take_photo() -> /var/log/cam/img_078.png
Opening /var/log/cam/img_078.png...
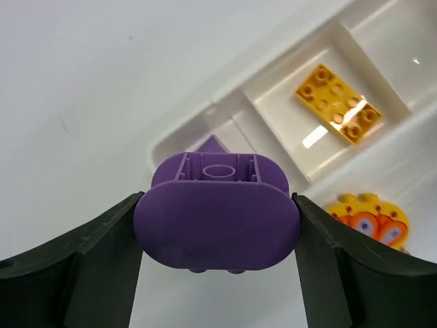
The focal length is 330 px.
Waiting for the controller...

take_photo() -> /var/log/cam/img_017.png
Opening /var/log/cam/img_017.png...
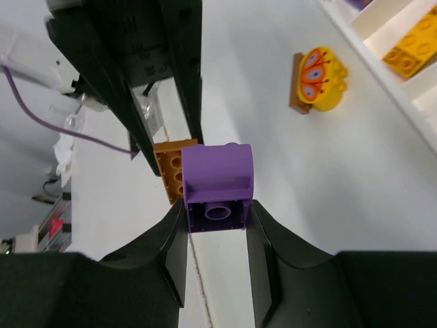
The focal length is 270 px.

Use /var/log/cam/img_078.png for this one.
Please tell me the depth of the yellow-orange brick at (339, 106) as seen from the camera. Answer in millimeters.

It's about 255 millimetres away.

